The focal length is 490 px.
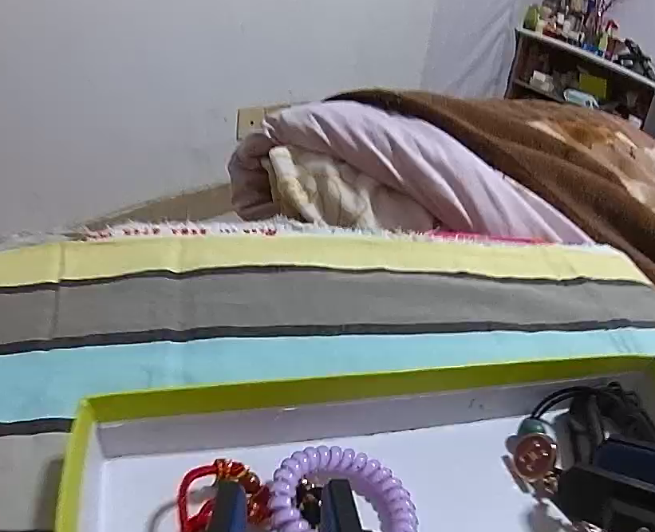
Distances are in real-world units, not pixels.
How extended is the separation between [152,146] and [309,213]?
0.771 metres

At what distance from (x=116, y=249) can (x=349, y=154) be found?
1.133ft

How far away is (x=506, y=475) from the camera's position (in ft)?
0.594

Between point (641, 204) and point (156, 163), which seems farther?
point (156, 163)

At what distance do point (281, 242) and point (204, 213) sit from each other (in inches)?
44.08

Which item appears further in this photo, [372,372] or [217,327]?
[217,327]

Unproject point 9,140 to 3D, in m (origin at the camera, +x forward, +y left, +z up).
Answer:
(0.895, 0.679, 0.314)

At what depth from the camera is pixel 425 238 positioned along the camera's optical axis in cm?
33.5

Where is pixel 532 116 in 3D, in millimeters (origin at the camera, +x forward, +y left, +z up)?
(791, -361, 277)

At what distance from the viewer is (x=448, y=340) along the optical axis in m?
0.254

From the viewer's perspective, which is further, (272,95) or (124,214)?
(272,95)

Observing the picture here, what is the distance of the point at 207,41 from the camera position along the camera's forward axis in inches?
44.44

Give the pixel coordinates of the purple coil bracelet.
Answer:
(368, 463)

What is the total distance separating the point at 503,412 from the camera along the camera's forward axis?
206 mm

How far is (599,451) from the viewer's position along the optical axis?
157 millimetres

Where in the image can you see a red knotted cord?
(201, 486)

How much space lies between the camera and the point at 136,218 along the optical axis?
1.227 meters

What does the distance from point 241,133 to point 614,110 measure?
70.92 inches

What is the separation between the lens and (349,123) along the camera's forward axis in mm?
571
